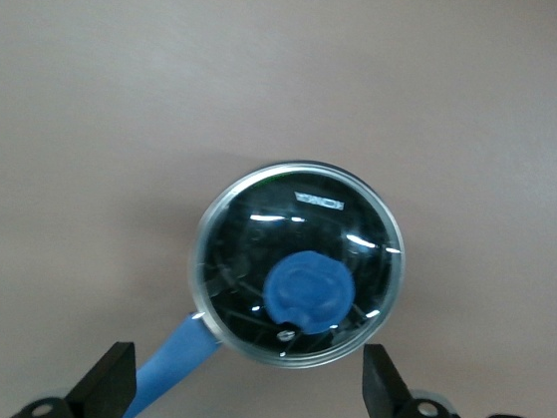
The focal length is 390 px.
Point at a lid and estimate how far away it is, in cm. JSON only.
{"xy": [299, 255], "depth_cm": 26.5}
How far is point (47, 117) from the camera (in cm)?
35.6
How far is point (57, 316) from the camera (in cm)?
39.1
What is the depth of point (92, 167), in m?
0.367
